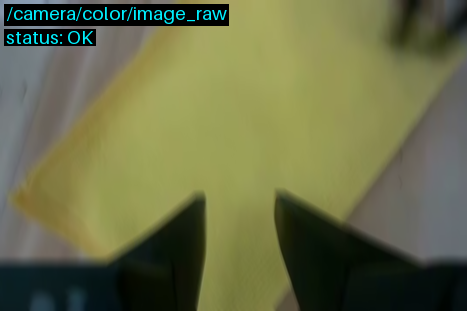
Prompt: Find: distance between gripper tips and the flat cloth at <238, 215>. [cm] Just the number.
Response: 4.1

